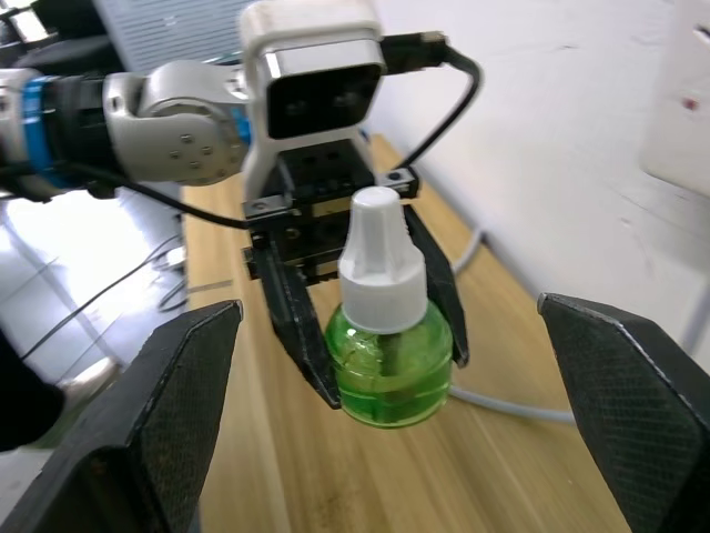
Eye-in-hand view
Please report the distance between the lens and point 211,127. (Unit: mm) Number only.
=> 227
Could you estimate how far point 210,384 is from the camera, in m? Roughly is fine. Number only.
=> 0.08
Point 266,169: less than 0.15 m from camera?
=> nope
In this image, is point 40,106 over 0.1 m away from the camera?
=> yep
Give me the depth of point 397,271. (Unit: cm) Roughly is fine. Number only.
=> 13
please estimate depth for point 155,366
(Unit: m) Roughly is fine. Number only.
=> 0.07
